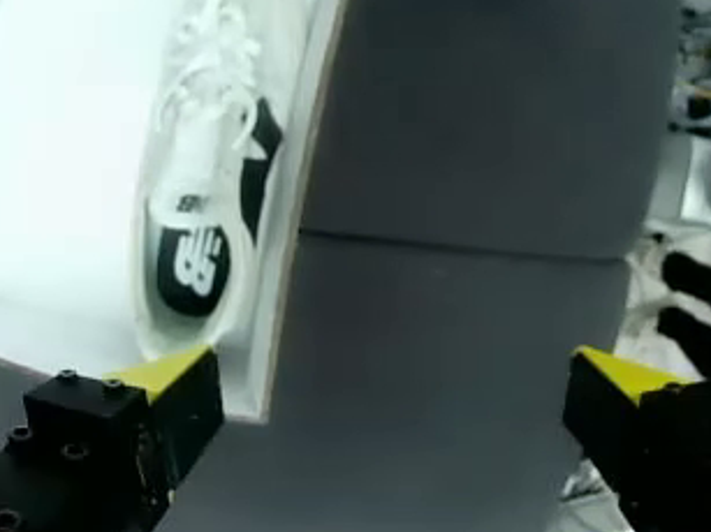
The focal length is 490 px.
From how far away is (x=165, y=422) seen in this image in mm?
96

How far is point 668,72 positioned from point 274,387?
0.51 metres

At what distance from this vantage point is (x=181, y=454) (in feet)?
0.34

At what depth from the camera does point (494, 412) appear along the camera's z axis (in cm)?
48.9

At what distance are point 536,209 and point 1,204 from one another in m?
0.48

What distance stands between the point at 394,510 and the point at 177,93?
0.47 metres

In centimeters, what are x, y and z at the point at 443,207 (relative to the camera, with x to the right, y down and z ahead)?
(7.5, -5.0, 40.9)

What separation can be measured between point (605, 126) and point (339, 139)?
259mm

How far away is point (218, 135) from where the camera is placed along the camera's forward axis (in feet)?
0.93

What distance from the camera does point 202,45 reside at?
0.27m

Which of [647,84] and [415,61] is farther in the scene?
[647,84]

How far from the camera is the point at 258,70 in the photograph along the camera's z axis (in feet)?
0.94

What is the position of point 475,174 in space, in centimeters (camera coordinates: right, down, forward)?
(10.3, -7.7, 40.5)

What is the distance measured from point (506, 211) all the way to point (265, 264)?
223 millimetres

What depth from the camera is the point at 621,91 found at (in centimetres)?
40.5

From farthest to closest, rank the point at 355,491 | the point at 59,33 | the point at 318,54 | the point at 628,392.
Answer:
the point at 355,491
the point at 59,33
the point at 318,54
the point at 628,392

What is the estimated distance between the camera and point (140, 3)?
12.33 inches

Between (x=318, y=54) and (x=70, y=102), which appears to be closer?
(x=318, y=54)

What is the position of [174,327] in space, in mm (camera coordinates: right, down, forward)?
(-121, 44, 312)

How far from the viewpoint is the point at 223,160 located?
289mm

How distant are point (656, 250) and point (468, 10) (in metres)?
1.29

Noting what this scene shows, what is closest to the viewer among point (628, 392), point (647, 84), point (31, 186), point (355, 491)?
point (628, 392)

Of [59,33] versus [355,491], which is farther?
[355,491]
